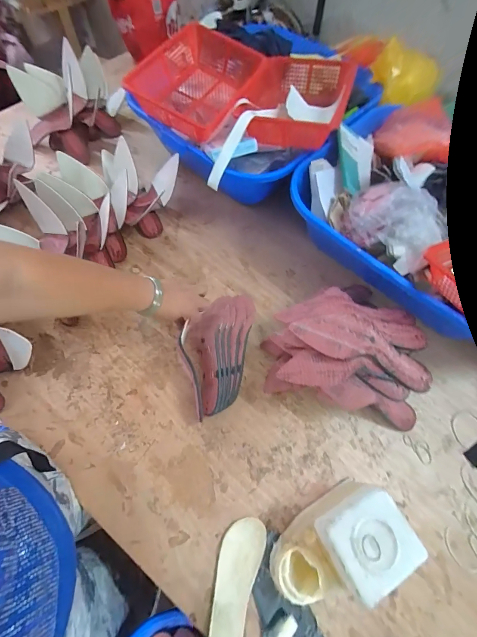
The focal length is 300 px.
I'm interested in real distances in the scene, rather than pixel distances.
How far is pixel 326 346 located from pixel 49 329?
0.579 meters

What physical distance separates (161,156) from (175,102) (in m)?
0.141

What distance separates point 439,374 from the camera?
65.0 cm

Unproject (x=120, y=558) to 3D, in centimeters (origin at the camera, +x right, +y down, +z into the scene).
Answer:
(-23.8, 48.6, 59.9)

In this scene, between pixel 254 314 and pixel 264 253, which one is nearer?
pixel 254 314

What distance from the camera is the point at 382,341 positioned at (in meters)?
0.501

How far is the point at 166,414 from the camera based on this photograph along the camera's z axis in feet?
1.910

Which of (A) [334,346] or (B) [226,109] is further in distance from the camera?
(B) [226,109]

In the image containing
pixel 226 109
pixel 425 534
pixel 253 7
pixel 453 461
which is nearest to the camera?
pixel 425 534

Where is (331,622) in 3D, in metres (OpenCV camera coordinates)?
(0.146, 0.476, 0.464)

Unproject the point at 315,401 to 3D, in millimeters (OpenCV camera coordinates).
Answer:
(158, 172, 609)

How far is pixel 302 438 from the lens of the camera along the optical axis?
0.579 m

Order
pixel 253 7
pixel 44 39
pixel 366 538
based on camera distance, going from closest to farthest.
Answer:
pixel 366 538 < pixel 253 7 < pixel 44 39

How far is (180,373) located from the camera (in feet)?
2.033

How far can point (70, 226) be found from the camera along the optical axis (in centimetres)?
67.6

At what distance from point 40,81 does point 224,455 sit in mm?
1135

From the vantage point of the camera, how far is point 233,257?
0.774 meters

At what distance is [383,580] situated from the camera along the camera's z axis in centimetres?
39.0

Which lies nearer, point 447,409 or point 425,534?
point 425,534

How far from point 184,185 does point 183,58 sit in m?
0.316

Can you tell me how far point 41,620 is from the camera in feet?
0.786

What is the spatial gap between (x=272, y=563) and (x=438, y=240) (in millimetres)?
633

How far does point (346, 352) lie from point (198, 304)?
0.938 feet
